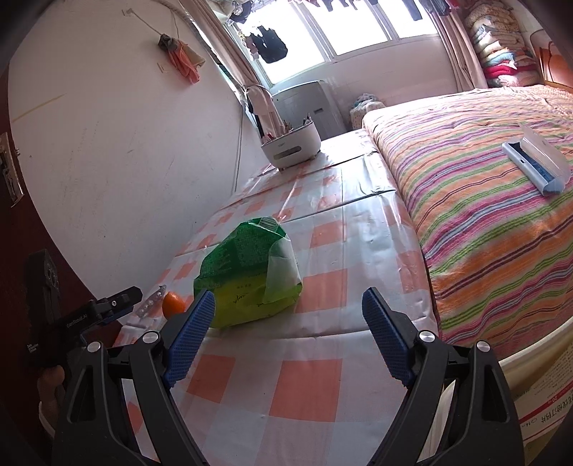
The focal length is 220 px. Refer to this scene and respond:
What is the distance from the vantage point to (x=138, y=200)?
0.661 meters

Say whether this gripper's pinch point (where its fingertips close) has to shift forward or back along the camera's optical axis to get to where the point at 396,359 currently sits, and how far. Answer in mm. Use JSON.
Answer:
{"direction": "back", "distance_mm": 60}

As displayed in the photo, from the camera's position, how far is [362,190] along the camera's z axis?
37.7 cm

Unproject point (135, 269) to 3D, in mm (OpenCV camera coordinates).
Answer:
(-510, 113, 603)

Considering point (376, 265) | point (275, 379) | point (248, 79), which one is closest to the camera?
point (275, 379)

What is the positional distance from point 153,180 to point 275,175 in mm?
484

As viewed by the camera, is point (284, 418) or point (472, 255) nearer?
point (284, 418)

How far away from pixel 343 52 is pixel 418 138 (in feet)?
7.305

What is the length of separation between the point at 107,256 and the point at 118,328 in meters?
0.278

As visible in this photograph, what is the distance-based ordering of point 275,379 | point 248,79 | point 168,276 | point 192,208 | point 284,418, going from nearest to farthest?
point 284,418 → point 275,379 → point 168,276 → point 192,208 → point 248,79

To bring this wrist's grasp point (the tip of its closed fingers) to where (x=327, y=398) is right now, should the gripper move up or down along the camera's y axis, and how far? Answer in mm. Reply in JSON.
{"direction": "down", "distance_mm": 86}

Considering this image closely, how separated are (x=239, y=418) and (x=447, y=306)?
0.729ft

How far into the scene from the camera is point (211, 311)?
10.8cm

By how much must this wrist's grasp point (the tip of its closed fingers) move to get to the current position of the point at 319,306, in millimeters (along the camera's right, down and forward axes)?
(32, 36, 86)

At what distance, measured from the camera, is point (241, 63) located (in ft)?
4.268

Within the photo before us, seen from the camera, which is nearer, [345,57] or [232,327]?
[232,327]

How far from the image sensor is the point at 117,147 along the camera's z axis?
0.589m

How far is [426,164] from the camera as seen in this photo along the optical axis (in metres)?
0.343

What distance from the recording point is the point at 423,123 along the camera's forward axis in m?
0.550

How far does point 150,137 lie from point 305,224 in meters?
0.809

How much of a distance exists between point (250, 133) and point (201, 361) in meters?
1.542

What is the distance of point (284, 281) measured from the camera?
0.722ft

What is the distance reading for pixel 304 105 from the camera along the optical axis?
180.9 centimetres

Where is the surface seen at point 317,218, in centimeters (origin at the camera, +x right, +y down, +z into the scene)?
(5.0, -3.0, 37.3)

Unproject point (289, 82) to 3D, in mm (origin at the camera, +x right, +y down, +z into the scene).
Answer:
(25, -1803, 2143)

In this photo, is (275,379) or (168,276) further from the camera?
(168,276)

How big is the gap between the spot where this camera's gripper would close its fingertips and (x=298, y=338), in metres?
0.089
